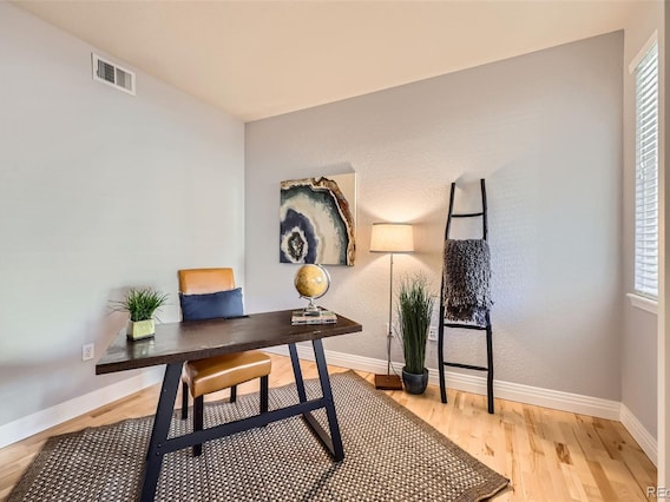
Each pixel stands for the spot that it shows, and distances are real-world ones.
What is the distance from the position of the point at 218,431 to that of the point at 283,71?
8.46 ft

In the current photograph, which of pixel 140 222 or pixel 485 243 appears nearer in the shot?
pixel 485 243

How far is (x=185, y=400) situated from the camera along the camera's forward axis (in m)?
1.98

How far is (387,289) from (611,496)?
180 cm

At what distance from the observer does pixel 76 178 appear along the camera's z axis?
7.19 feet

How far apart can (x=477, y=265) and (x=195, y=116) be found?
9.49ft

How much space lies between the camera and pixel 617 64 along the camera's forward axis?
6.41 ft

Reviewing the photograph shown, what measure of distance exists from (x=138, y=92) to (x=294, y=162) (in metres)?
1.41

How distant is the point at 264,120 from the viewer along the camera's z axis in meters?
3.46

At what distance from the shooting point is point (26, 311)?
198 centimetres

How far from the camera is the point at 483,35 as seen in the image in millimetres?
2053

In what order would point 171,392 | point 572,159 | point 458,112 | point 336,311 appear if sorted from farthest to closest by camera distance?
point 336,311
point 458,112
point 572,159
point 171,392

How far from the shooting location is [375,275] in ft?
9.35

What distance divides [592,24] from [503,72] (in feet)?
1.79

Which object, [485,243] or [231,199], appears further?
[231,199]

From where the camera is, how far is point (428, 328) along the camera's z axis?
250 cm

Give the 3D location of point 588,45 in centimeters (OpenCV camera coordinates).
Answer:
(173, -140, 203)

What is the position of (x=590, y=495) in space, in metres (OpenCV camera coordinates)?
(1.18, 1.13, 1.38)

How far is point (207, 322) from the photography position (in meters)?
1.83

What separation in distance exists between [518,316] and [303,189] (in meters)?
2.23

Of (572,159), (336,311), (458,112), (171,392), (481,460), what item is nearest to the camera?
(171,392)

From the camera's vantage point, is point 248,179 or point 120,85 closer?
point 120,85

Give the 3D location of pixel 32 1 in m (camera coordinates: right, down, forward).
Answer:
(-1.79, -1.48, 1.89)
